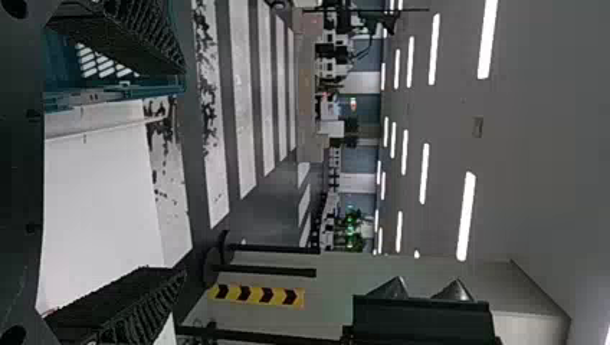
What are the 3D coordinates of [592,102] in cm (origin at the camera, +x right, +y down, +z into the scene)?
(188.7, -45.0, 203.6)

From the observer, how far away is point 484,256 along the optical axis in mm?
3516

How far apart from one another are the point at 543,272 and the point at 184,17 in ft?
10.869

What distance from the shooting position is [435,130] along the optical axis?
568.5 cm

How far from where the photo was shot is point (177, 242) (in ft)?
6.840

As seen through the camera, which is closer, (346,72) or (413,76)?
(413,76)

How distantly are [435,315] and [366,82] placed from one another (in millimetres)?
12173

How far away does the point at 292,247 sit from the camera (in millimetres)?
2825

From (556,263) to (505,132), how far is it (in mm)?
1354

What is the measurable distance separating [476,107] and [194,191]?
3460mm

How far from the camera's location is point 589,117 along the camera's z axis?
205.9 centimetres

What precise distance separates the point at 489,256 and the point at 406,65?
645.3 cm

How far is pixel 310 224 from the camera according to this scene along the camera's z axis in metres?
9.217

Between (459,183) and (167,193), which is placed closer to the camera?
(167,193)

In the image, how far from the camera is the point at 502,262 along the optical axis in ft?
9.539

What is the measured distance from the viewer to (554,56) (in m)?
2.422

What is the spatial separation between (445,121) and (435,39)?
66.89 inches

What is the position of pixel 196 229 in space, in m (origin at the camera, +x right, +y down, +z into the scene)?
(-0.817, 0.438, 2.340)

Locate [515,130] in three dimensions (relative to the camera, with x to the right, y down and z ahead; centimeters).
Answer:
(200.4, -39.1, 294.6)

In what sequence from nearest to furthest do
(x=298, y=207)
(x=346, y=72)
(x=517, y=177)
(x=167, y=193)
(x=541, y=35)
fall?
(x=167, y=193) → (x=541, y=35) → (x=517, y=177) → (x=298, y=207) → (x=346, y=72)

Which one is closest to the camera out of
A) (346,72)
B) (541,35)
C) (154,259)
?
(154,259)

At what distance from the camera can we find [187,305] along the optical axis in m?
2.233

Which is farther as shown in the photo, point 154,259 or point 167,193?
point 167,193
